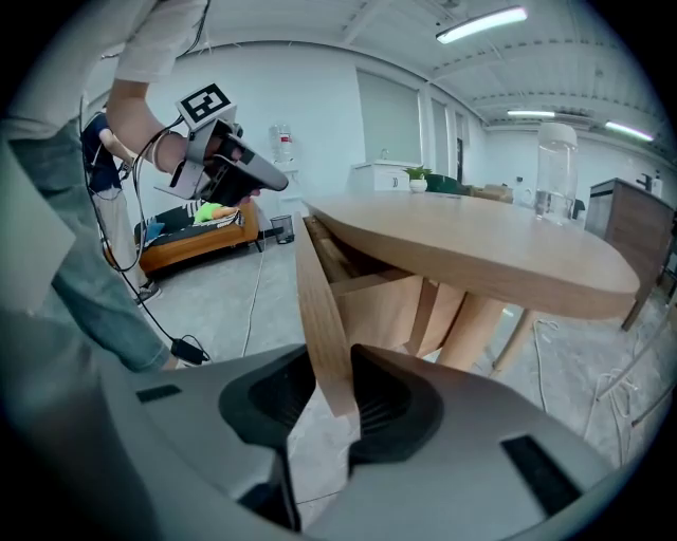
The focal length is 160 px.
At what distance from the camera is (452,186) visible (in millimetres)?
2102

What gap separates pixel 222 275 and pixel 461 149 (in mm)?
5632

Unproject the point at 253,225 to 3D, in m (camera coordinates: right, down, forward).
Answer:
(-0.741, -0.366, 1.330)

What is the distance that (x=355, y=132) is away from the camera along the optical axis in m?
1.842

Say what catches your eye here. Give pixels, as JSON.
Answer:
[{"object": "drawer", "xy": [321, 316]}]

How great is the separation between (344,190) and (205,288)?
6.515ft

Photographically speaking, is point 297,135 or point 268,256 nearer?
point 268,256

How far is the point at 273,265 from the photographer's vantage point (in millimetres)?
1149

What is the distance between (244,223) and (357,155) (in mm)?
1775

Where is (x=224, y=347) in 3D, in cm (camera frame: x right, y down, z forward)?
(-43.0, 31.7, 50.8)

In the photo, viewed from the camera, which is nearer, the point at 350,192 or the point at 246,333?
the point at 246,333

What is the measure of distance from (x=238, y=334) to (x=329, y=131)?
92.74 inches

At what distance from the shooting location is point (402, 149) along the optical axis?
238.7 cm

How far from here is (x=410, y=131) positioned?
7.561 feet

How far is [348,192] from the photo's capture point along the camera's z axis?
2141 millimetres

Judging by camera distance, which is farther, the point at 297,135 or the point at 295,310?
the point at 297,135

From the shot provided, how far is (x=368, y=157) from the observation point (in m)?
2.190

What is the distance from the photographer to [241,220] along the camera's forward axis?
1.190 meters
